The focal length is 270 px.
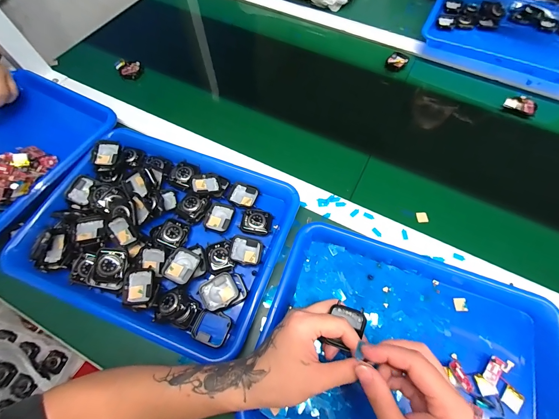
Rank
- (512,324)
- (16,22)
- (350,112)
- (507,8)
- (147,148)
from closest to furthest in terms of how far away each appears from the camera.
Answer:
(512,324), (147,148), (507,8), (16,22), (350,112)

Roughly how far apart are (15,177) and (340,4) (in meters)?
0.704

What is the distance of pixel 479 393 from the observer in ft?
0.964

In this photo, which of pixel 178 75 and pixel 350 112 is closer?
pixel 178 75

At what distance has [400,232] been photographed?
15.30 inches

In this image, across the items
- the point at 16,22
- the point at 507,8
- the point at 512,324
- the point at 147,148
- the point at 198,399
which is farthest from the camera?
the point at 16,22

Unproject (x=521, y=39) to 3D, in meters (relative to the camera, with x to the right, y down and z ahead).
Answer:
(0.499, -0.350, 0.544)

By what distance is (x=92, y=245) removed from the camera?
14.36 inches

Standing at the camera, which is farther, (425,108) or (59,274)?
(425,108)

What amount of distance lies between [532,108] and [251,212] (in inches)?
21.35

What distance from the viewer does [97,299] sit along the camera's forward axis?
13.70 inches

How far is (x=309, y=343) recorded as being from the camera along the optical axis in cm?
24.3

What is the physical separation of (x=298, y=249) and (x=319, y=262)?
0.038 meters

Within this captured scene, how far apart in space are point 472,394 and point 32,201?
608mm

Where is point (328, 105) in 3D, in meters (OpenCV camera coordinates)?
(0.223, -0.473, 1.226)

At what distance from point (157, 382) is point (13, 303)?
354 mm

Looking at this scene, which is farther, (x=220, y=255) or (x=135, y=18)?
(x=135, y=18)

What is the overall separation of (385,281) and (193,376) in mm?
250

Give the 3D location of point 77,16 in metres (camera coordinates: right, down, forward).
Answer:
(-0.752, -0.717, 1.031)

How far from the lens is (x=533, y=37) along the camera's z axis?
0.546 m

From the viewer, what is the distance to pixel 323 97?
1.200m

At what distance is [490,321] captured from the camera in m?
0.328

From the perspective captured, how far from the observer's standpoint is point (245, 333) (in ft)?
1.027
